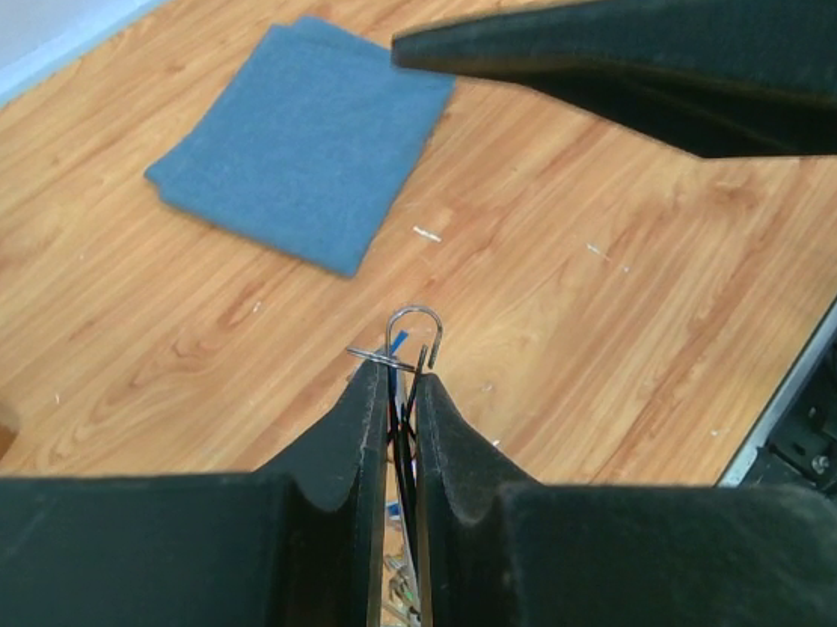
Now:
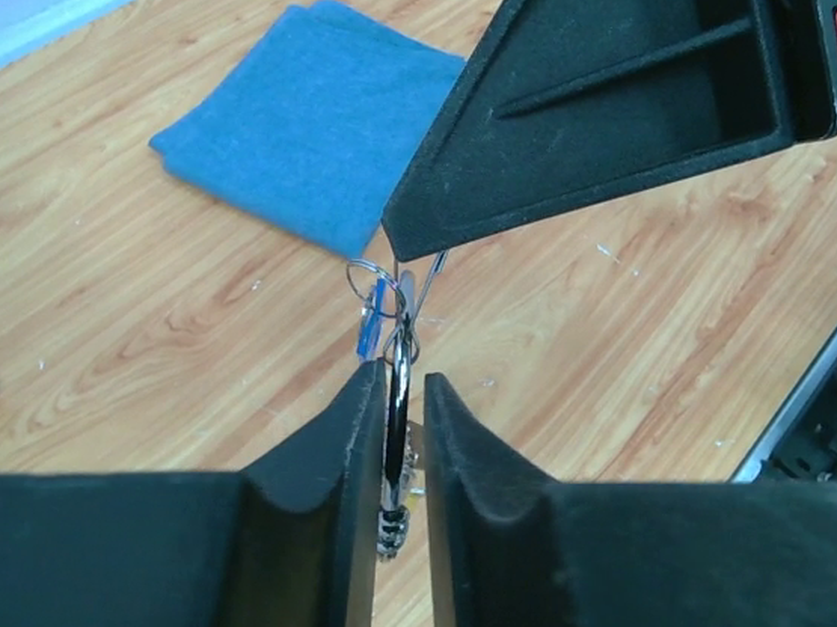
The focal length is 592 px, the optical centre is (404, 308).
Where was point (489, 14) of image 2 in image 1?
[470, 17]
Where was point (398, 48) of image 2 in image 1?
[381, 62]
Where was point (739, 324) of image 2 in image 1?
[730, 314]
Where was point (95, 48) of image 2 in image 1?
[87, 83]
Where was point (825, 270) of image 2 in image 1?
[814, 253]
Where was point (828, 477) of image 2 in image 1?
[822, 460]
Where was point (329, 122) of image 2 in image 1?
[317, 141]
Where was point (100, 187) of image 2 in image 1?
[101, 221]
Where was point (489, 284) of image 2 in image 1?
[482, 290]
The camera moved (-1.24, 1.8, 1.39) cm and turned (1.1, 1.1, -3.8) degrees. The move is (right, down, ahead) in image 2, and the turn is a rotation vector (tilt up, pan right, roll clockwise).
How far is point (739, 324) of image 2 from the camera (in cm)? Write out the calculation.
Same point in image 1: (730, 314)
Lens distortion: small
Corrected for the turn = (730, 314) rotated by (-1.1, -1.1, 3.8) degrees = (714, 346)
Parallax in x = 714 - 739 = -25 px
Pixels from centre = 714 - 404 = 310 px
Depth = (focal length * move right - pixels from centre * move ahead) / parallax = (592 * (-1.24) - 310 * 1.39) / (-25) = (-734.08 - 430.9) / (-25) = -1164.98 / (-25) = 46.6 cm
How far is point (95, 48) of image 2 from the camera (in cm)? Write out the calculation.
Same point in image 1: (87, 83)
Lens distortion: small
Corrected for the turn = (87, 83) rotated by (-1.1, -1.1, 3.8) degrees = (90, 73)
Parallax in y = 73 - 48 = 25 px
Pixels from centre = 73 - 308 = -235 px
Depth = (focal length * move down - pixels from centre * move ahead) / parallax = (592 * 1.8 - (-235) * 1.39) / 25 = (1065.6 - (-326.65)) / 25 = 1392.25 / 25 = 55.7 cm
